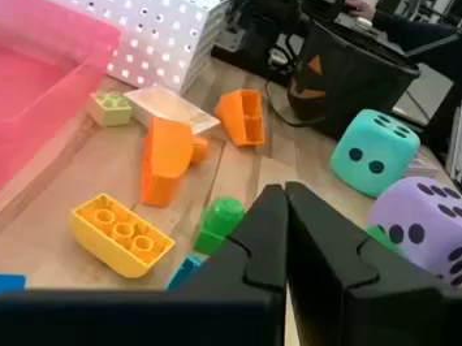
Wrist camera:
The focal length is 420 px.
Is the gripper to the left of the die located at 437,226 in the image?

yes

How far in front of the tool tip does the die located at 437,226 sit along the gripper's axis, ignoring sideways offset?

Approx. 19.8cm.

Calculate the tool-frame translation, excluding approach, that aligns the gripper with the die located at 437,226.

14.6cm to the right and 13.9cm down.

